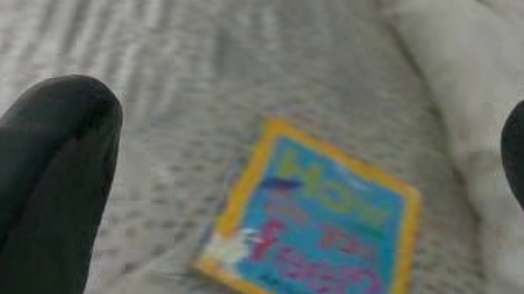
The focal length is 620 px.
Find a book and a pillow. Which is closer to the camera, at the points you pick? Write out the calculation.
Book: at (311, 239), depth: about 53.2 cm
Pillow: at (495, 31), depth: about 67.5 cm
Depths: 53.2 < 67.5
Answer: book
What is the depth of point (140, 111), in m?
0.57
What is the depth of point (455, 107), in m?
0.66
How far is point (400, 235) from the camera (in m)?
0.57
